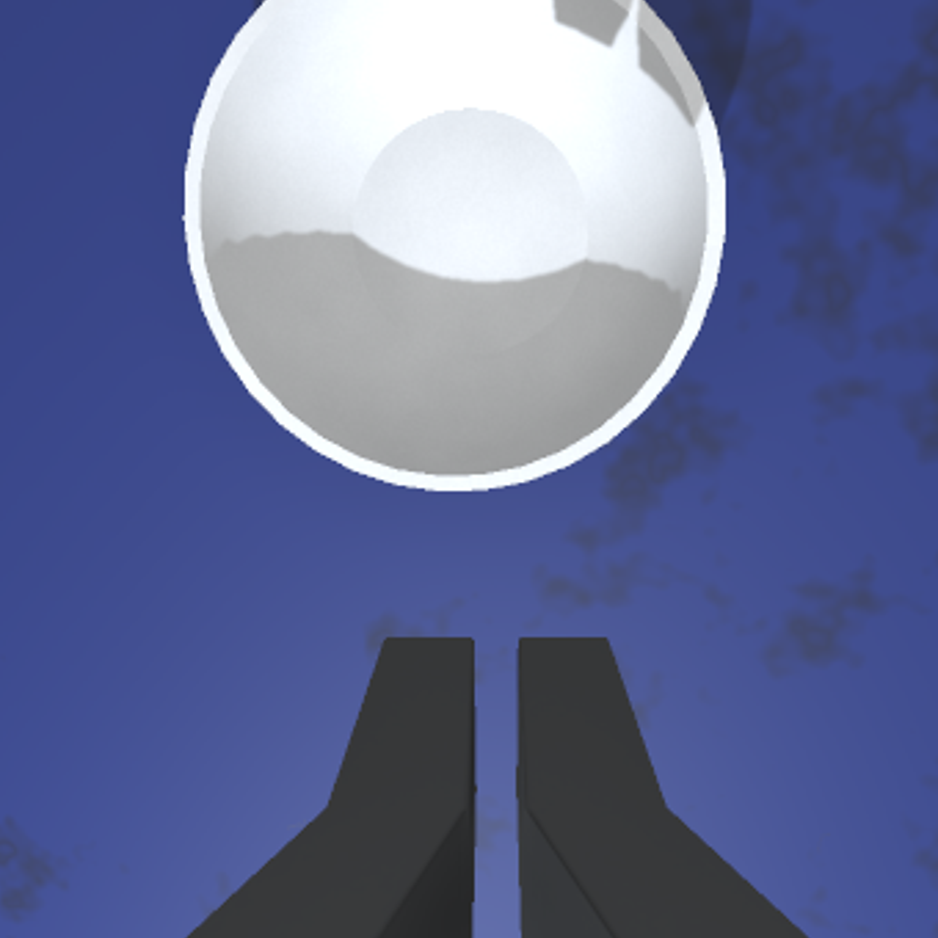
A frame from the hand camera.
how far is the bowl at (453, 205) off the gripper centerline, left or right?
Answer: Left: 0.4 inches.
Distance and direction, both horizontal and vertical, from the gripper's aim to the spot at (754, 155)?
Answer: Right: 2.1 inches, then up: 2.0 inches.
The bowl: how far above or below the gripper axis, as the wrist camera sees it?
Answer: Up: 1.6 inches.
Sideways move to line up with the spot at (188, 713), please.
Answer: Left: 3.2 inches.
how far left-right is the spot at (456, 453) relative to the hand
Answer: Left: 0.3 inches.
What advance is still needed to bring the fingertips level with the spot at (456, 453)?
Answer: ~3.0 inches.
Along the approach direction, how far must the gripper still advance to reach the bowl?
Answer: ~4.2 inches.
